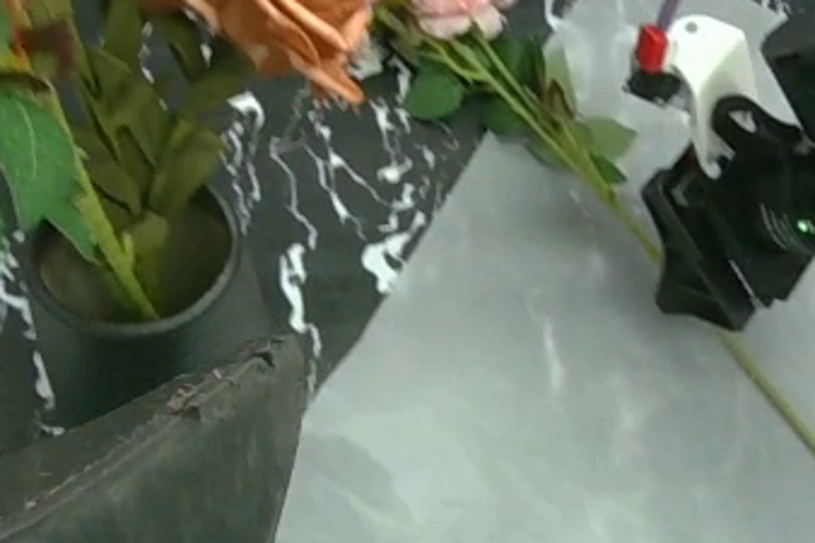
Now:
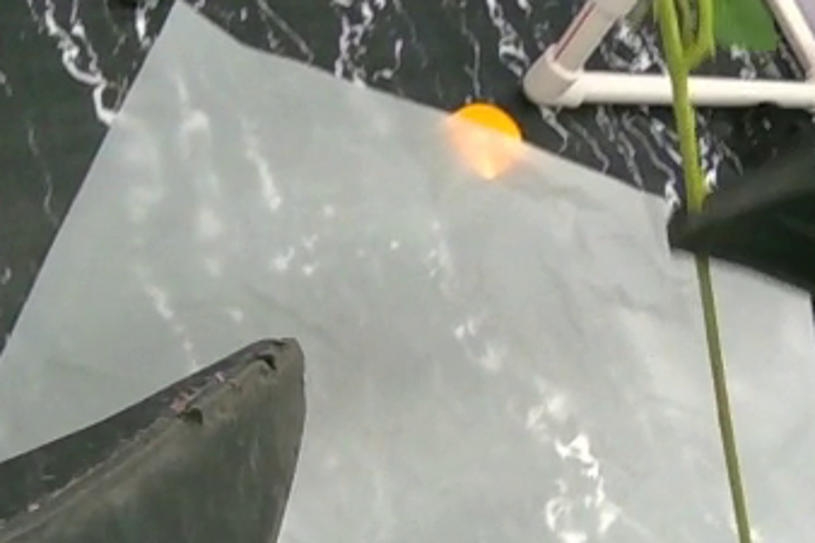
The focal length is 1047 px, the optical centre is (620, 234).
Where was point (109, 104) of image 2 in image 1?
[557, 12]
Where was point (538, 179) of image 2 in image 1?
out of view
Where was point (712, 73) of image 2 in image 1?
out of view
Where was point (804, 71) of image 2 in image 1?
out of view
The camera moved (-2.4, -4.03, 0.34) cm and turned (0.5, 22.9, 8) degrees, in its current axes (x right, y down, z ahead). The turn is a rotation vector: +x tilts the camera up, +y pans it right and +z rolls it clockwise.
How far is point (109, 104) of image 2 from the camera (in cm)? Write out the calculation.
Match in image 1: (557, 12)
Lens distortion: small
With the camera's turn undone = (557, 12) rotated by (-0.5, -22.9, -8) degrees = (68, 40)
Shift in y = 40 - 104 = -64 px
Pixels from centre = 40 - 234 = -194 px
Depth = (focal length · move down - pixels from centre · move ahead) / shift = (1047 · (-4.03) - (-194) · 0.34) / (-64) = (-4219.41 - (-65.96)) / (-64) = -4153.45 / (-64) = 64.9 cm
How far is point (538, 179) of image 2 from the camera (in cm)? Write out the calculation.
Match in image 1: out of view, so can't triangulate
Depth by eye ≈ 80.9 cm
